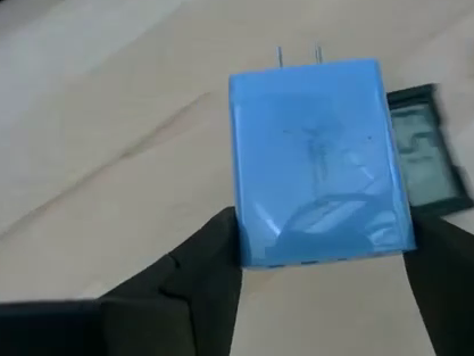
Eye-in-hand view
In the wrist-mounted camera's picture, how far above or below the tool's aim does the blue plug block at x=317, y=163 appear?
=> 0.8 inches up.
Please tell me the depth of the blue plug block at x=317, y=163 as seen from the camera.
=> About 3.8 inches.
